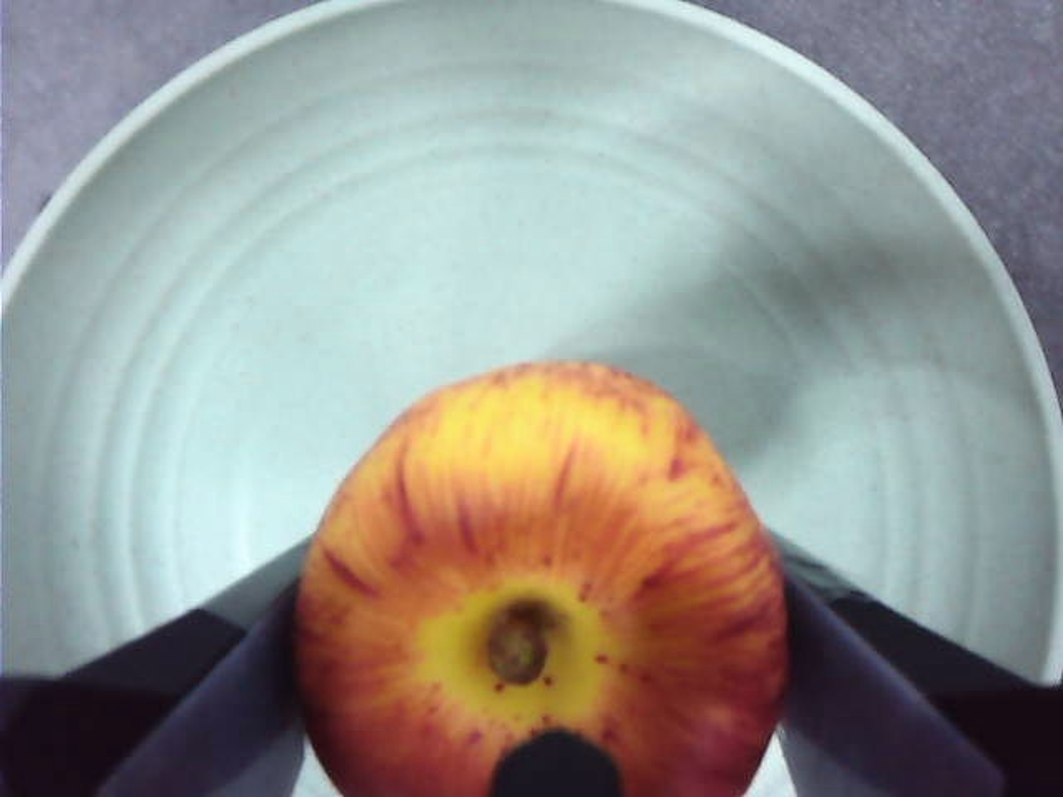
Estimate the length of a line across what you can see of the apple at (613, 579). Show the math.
Physical size: about 6.0 cm
Edge pixels: (303, 579), (781, 579)
Size in the image = 781 - 303 = 478 px
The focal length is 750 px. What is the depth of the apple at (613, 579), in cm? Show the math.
Distance = focal length * physical size / size in the image = 750 * 6.0 / 478 = 9.4 cm
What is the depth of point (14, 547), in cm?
14.5
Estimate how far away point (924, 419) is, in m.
0.150
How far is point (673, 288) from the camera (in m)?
0.156
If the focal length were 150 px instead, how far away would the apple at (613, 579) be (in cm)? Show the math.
Distance = focal length * physical size / size in the image = 150 * 6.0 / 478 = 1.9 cm
